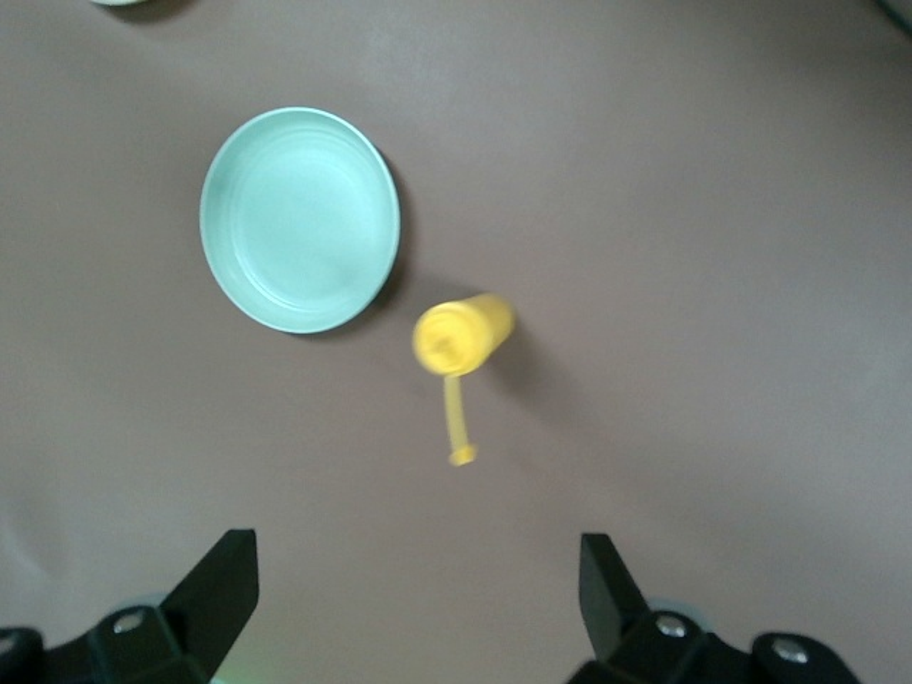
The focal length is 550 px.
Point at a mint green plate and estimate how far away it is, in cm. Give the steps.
Position in the image: (299, 207)
Edges: (299, 109), (299, 332)
Apparent span = 332 - 109 = 223 px
True span ~ 19.8 cm
Depth = focal length * true span / apparent span = 550 * 19.8 / 223 = 48.8 cm
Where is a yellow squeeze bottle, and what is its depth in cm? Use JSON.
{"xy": [458, 334], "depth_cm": 34.1}
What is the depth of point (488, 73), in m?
0.457
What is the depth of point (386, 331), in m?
0.512
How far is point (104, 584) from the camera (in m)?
0.647
